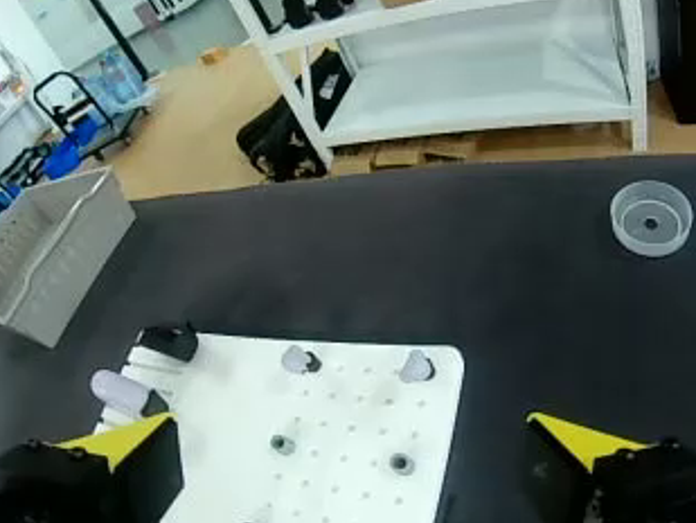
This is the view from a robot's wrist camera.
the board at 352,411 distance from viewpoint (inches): 11.4
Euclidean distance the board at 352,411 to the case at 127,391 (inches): 6.5
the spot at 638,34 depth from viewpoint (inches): 38.5
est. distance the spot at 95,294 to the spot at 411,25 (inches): 65.6
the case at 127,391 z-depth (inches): 12.3
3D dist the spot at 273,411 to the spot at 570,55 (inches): 65.1
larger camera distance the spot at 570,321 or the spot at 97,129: spot at 97,129
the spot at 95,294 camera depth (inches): 20.5
